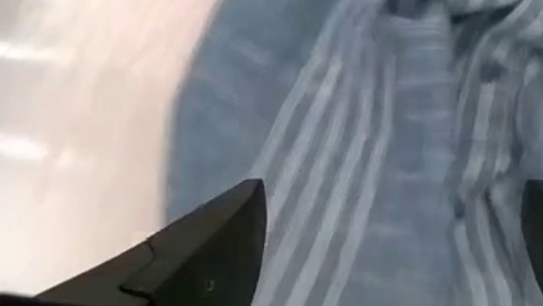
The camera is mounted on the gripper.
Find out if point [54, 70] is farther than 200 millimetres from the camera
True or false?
True
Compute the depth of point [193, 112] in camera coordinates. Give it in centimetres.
I'd say 28.9 centimetres.
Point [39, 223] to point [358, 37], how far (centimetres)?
Around 23.6 centimetres, point to point.
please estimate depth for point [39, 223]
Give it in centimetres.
About 33.6 centimetres from the camera.
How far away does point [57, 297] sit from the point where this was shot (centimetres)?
Its depth is about 6.7 centimetres.
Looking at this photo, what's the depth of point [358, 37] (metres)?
I'd say 0.292 metres.
